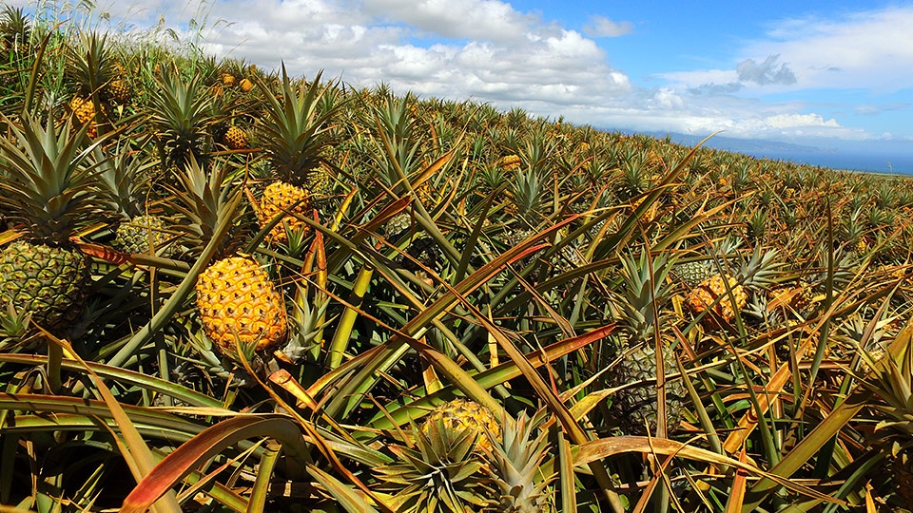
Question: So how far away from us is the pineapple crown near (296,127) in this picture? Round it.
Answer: 46 in

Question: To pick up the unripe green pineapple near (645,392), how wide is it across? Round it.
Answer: 4 in

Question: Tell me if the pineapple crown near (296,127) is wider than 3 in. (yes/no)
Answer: yes

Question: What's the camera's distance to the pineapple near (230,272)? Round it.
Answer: 33 in

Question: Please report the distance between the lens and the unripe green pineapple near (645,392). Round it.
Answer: 35 in

